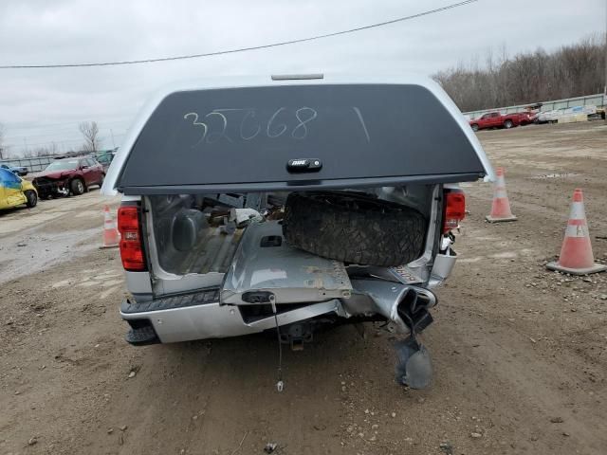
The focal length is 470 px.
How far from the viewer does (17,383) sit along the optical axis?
3.72 metres

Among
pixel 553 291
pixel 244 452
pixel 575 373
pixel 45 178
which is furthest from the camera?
pixel 45 178

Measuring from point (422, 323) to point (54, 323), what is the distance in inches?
154

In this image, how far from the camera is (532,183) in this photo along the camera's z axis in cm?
1123

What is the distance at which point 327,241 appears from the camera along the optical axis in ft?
9.94

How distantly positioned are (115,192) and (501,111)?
56.7 metres

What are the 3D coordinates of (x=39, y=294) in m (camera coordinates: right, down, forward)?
(-3.37, 0.85, 6.04)

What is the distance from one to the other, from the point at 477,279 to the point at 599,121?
107ft

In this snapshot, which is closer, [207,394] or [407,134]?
[407,134]

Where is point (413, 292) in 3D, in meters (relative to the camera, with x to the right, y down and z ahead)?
(0.66, 0.39, 2.86)

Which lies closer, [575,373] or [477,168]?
[477,168]

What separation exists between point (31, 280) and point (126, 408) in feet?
14.8

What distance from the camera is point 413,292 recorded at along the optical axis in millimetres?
2863

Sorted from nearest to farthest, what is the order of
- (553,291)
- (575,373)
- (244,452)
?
(244,452)
(575,373)
(553,291)

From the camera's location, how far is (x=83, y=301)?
5527 millimetres

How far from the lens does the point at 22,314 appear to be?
535 cm

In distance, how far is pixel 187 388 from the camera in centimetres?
342

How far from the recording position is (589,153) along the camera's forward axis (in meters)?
15.5

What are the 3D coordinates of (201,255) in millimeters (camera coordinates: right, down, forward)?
(-816, 224, 3791)

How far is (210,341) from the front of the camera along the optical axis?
4.14 metres

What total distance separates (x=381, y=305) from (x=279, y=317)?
616 millimetres

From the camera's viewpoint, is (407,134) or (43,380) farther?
(43,380)

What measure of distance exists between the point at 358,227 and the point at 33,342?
346 centimetres
